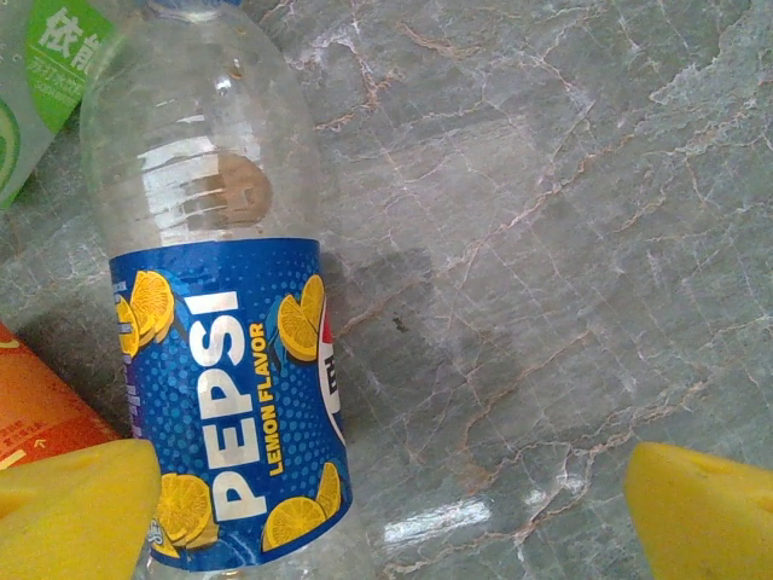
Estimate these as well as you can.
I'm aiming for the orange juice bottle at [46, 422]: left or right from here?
Relative to my fingers, the orange juice bottle at [46, 422] is on my left.
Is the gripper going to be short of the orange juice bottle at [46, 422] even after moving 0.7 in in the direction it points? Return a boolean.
true
